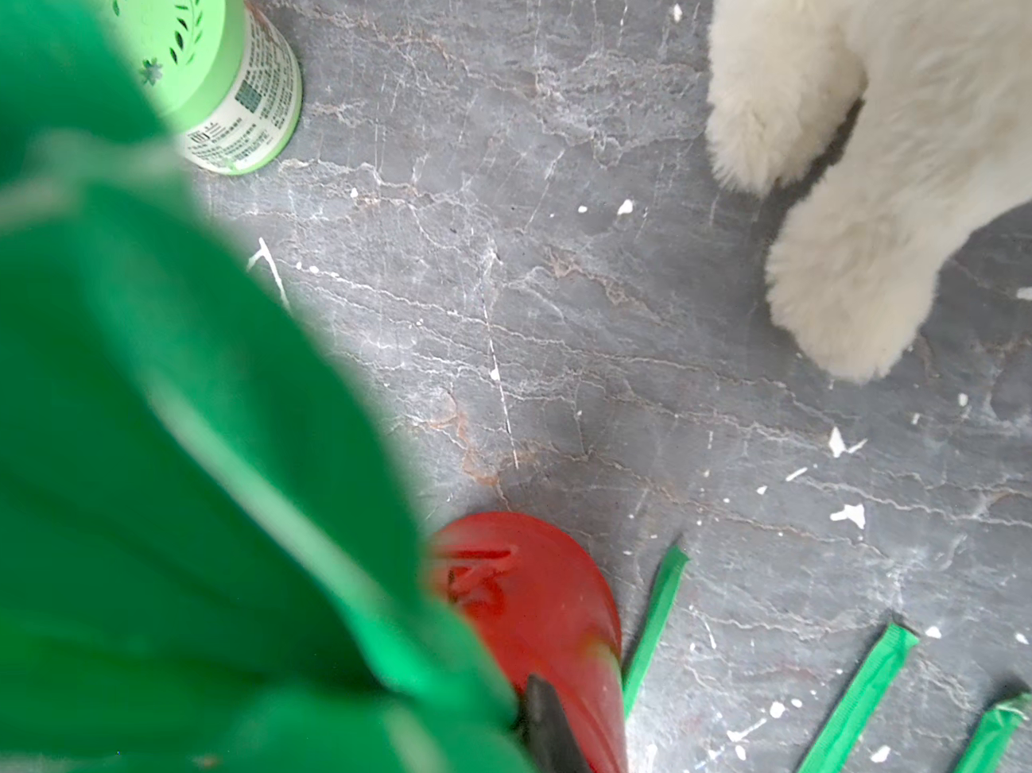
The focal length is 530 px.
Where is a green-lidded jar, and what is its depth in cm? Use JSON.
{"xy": [219, 75], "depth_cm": 18.0}
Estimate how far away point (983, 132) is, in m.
0.113
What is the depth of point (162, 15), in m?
0.179
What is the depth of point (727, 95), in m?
0.176
